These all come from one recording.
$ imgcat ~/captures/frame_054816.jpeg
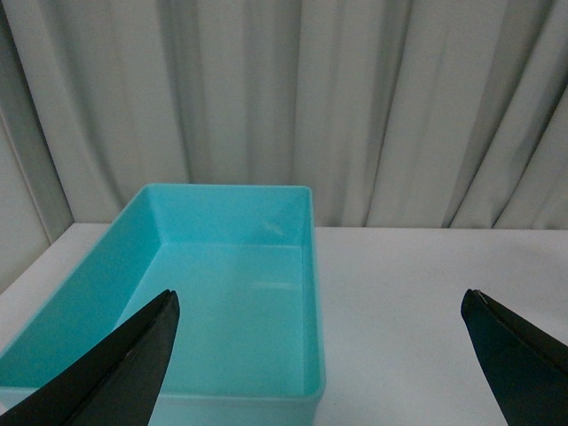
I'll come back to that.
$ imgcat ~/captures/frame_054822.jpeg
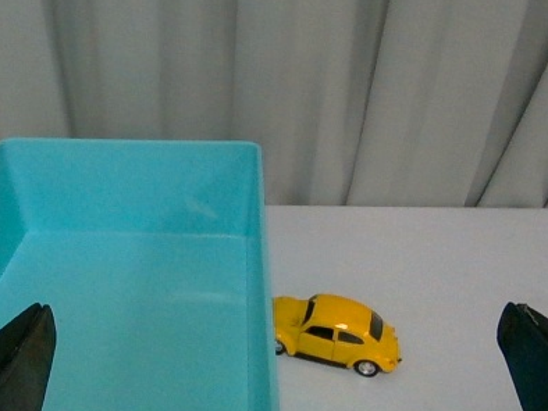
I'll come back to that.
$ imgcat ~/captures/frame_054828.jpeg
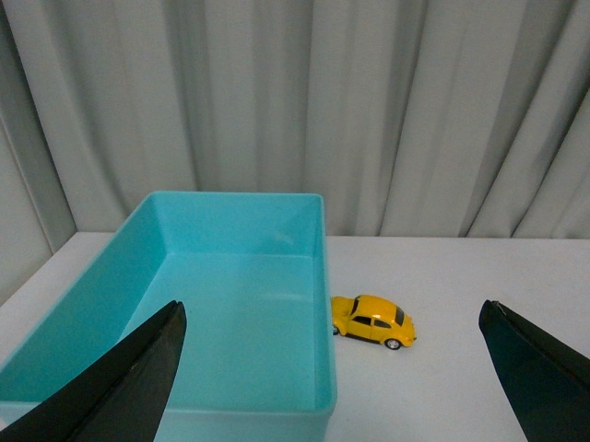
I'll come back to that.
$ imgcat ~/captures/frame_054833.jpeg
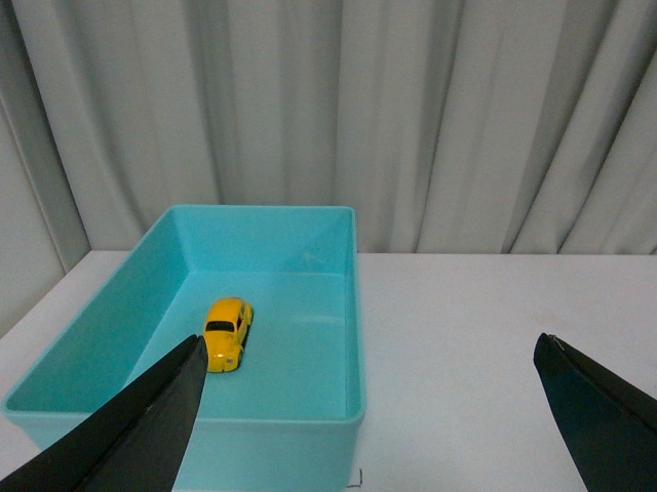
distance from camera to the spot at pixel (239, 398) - 15.3 in
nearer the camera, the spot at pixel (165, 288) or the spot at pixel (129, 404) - The spot at pixel (129, 404)
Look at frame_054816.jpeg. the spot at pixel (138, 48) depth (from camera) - 17.1 in
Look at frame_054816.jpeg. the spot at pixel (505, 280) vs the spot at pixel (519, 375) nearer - The spot at pixel (519, 375)
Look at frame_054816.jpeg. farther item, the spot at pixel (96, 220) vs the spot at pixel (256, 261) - The spot at pixel (96, 220)
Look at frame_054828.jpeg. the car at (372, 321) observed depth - 15.7 in
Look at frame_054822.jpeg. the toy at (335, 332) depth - 16.0 in
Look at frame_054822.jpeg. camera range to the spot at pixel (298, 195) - 24.1 in
